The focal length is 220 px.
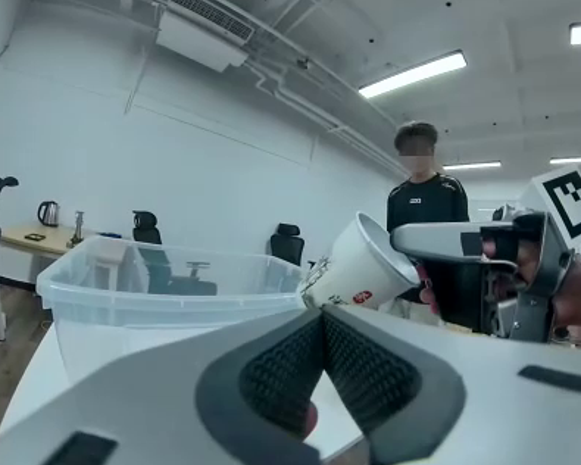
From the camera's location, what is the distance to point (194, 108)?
2378 millimetres

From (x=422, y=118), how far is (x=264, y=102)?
3.202m

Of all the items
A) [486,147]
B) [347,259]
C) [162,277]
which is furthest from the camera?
[486,147]

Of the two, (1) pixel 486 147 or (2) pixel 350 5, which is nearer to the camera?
(2) pixel 350 5

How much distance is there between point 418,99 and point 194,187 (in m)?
3.877

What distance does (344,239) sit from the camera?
153 mm

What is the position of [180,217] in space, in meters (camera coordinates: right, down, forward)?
(-1.292, -0.154, 2.514)

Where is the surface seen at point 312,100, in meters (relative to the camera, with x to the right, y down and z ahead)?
(0.291, -1.955, 2.923)

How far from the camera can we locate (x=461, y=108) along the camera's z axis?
2917 millimetres

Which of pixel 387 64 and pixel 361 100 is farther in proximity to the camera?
pixel 361 100

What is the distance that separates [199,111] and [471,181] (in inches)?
238.30

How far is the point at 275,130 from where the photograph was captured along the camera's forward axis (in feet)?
9.996

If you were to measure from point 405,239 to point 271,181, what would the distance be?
10.004ft

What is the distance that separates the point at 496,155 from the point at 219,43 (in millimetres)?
6266

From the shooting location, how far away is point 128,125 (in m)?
1.998

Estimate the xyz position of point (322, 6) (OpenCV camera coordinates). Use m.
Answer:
(0.245, -2.201, 1.493)

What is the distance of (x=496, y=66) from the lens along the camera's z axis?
1753mm

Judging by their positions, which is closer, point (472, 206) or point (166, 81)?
point (166, 81)

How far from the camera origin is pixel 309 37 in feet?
7.334

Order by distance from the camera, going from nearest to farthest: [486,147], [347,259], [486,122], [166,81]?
[347,259] → [166,81] → [486,122] → [486,147]

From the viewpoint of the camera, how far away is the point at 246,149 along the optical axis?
2844 millimetres

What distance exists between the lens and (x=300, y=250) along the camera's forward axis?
319.8 cm

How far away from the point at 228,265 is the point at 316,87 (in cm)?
319.8
